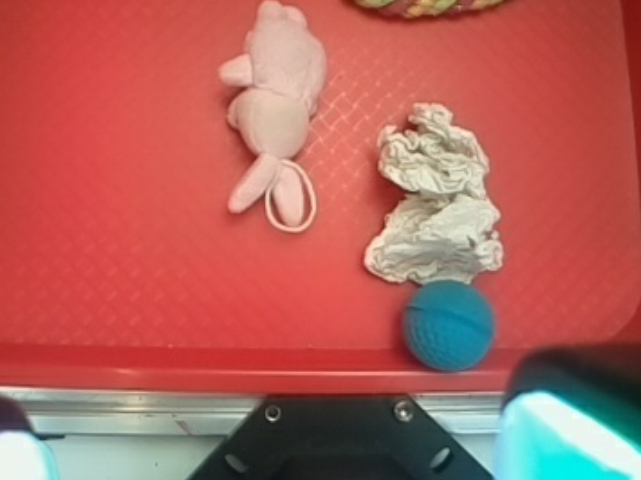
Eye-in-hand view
[request] How much distance separates the camera from the tray @ (8,206)?
[reply] The tray @ (8,206) sits about 11.1 in away.
[request] what is distance between the tray @ (8,206) and pixel (504,116)
[reply] Straight line: 10.0 in.
[request] Tell me how far into the scene pixel (15,96) sits, measured from the camera.
[reply] 11.2 in, roughly.
[request] the camera and pixel (320,69) more than 5.1 in apart?
[reply] yes
[request] Is the gap between the camera and pixel (232,125) smaller than 5 in?
[reply] no
[request] What's the straight distance from pixel (232,125) over to pixel (67,150)?
[reply] The distance is about 3.3 in.
